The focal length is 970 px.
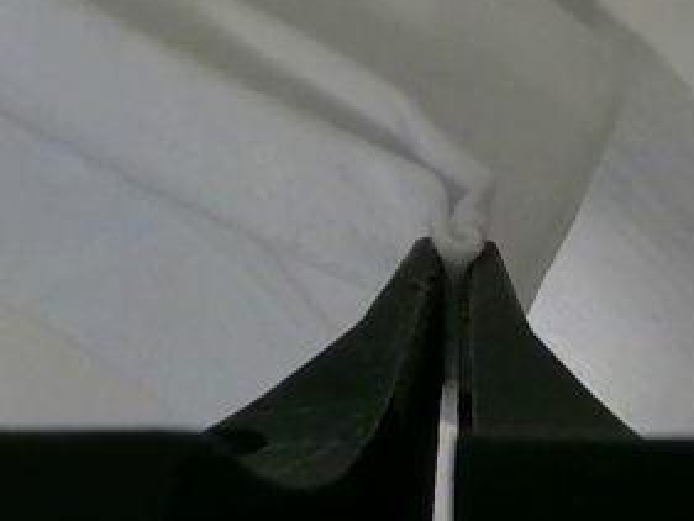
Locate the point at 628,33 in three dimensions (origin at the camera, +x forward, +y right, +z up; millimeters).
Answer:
(259, 78, 63)

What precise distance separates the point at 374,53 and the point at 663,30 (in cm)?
8.1

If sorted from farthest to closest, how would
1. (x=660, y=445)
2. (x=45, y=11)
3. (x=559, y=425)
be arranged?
1. (x=45, y=11)
2. (x=559, y=425)
3. (x=660, y=445)

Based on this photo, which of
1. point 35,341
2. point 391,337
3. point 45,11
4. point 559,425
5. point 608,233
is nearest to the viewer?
point 559,425

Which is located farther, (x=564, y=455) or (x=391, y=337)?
(x=391, y=337)

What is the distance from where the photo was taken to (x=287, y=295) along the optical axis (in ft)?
1.06

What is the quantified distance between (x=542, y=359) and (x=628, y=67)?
0.617ft

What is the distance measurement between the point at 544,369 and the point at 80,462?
64mm

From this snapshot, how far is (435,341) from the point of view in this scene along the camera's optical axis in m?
0.10

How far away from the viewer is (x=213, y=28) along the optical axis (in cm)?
26.4

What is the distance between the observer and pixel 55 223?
33.2 cm

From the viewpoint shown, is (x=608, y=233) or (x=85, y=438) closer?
(x=85, y=438)

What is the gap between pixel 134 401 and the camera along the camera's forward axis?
14.27 inches

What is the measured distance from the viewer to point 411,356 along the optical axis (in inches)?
3.95

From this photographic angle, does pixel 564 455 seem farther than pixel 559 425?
No

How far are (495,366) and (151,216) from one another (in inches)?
9.48

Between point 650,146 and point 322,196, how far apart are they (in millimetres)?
96

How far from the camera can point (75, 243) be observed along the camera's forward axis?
33.5cm

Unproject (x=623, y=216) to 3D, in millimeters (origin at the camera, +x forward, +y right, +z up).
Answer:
(286, 83, 13)

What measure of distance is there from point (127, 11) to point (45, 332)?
0.14 metres

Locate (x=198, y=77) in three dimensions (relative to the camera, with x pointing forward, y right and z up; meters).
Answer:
(0.262, -0.039, 0.049)

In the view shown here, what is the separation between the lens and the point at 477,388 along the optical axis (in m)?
0.09

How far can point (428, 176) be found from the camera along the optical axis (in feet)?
0.82
